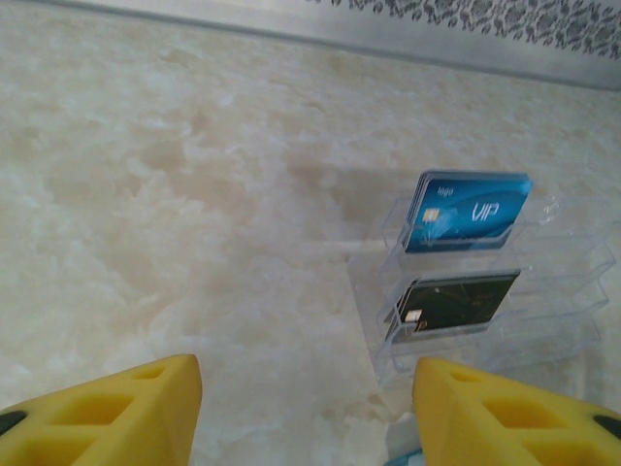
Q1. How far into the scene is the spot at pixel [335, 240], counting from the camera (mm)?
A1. 337

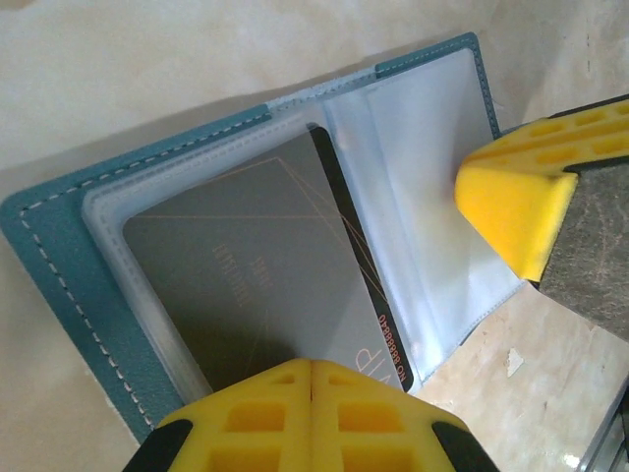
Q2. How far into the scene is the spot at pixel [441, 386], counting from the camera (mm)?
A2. 144

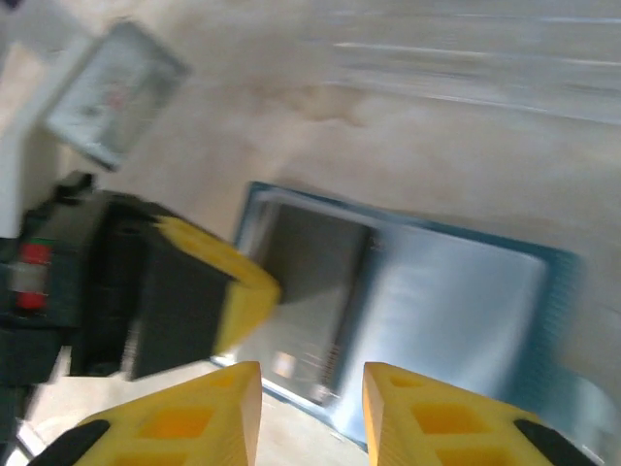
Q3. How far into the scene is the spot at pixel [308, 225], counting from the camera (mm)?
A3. 189

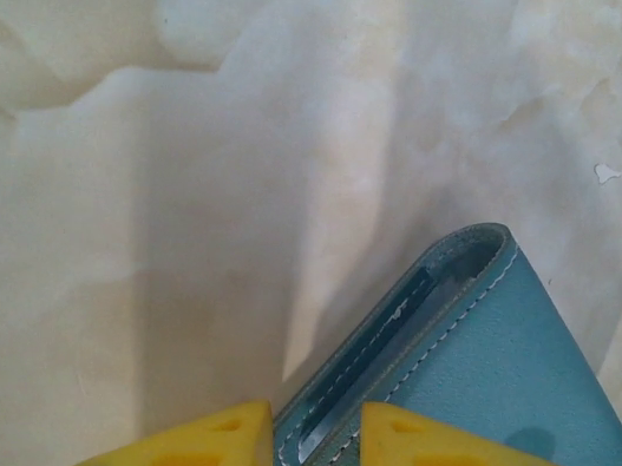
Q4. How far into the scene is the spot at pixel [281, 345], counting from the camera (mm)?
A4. 97

